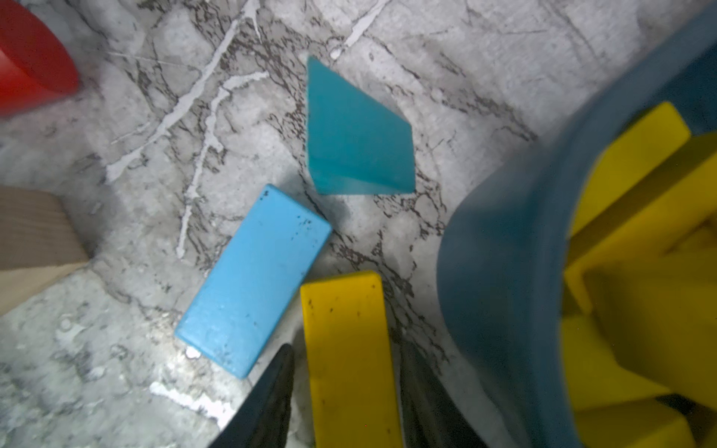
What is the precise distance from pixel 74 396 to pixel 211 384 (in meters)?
0.049

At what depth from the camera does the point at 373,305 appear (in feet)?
0.288

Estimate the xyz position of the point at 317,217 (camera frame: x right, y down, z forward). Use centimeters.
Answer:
(-1.1, 0.0, 9.0)

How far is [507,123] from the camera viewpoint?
115mm

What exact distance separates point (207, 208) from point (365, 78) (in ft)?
0.280

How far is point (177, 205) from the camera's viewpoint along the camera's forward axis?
0.102 meters

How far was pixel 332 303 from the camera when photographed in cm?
8.7

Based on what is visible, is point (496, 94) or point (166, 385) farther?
point (496, 94)

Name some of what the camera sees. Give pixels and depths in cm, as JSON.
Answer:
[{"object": "yellow bar", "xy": [341, 307], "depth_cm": 8.7}]

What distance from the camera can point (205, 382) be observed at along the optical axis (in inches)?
3.79

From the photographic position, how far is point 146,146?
0.103 m

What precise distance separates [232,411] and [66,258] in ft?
0.258

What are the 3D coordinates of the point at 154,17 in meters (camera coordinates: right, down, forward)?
(-0.084, -0.080, 0.108)

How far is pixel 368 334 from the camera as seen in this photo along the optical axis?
87 mm

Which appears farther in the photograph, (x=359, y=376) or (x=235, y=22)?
(x=235, y=22)

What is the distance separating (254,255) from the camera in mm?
88
